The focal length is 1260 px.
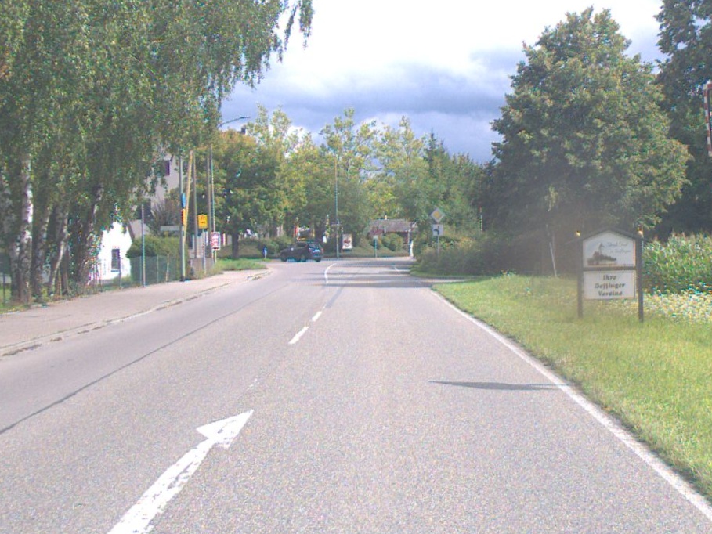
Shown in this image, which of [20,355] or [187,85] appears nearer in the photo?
[20,355]

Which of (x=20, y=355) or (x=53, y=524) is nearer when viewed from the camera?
(x=53, y=524)

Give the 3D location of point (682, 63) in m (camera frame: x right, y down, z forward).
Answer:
(15.26, -9.08, 58.04)

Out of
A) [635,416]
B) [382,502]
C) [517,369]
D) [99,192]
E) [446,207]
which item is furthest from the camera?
[446,207]

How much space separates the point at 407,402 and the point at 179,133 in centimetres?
1901

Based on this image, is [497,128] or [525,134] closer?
[525,134]

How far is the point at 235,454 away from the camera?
8928 millimetres

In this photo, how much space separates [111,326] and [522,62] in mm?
29836

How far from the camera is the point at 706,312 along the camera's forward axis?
74.2 feet

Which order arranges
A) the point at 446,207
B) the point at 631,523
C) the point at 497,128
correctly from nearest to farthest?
the point at 631,523 → the point at 497,128 → the point at 446,207

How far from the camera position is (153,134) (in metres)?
31.2

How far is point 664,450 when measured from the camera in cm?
893

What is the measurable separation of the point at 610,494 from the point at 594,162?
40423 mm

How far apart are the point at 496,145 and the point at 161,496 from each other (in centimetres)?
4199

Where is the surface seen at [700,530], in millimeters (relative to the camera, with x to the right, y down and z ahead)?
(1791, 1307, 6506)

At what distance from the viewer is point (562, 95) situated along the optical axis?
48.2 metres

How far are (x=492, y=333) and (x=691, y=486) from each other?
1245 cm

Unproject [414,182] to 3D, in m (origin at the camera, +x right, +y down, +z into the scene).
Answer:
(3.37, -4.61, 72.30)

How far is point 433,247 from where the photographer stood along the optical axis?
73861mm

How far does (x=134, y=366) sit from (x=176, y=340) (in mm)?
4182

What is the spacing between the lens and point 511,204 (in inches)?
1993

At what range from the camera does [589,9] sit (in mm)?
50200

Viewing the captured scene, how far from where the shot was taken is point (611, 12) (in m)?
50.3
